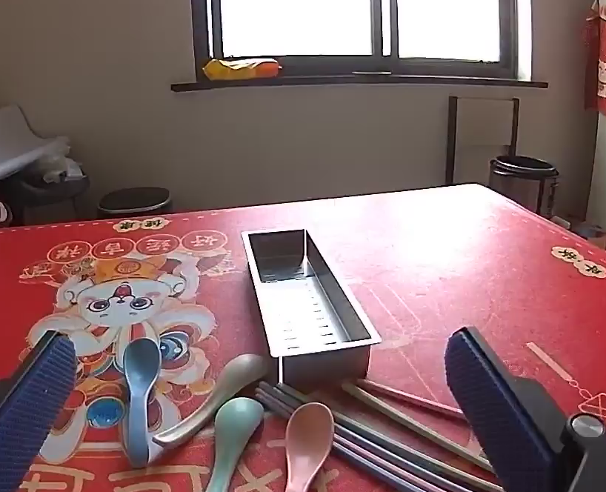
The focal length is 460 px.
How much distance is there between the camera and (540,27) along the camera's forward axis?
165.9 cm

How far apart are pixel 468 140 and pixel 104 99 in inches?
54.65

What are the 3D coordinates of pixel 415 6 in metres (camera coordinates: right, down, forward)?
(0.477, -0.951, 1.629)

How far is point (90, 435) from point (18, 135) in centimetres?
125.5

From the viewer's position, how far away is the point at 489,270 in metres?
0.595

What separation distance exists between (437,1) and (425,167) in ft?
2.320

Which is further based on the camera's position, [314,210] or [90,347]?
[314,210]

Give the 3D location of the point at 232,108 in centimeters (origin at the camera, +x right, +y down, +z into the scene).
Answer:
(-23.2, -45.6, 145.8)

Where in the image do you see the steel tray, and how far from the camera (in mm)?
(313, 301), 536 mm

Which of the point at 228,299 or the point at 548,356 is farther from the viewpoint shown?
the point at 228,299

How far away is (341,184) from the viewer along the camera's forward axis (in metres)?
1.661

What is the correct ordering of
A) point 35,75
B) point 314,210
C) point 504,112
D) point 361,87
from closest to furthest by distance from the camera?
point 314,210
point 35,75
point 361,87
point 504,112

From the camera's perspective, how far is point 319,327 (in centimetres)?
48.4

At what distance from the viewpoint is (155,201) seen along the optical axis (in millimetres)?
1323

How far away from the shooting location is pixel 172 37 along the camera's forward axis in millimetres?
1329

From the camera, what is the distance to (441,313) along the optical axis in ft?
1.653

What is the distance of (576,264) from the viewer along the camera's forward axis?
59.4cm

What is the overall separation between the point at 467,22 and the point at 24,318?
6.385 ft
